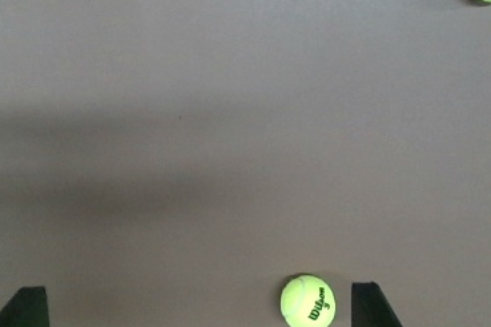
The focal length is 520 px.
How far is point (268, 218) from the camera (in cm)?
66.7
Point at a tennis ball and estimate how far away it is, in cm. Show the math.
Pixel: (308, 303)
Opposite edges: (280, 305), (335, 305)
Span in pixels = 335 − 280 = 55 px
Real span ≈ 6.9 cm
Depth = focal length × real span / span in pixels = 520 × 6.9 / 55 = 65.2 cm
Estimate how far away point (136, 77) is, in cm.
64.4
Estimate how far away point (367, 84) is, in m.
0.636
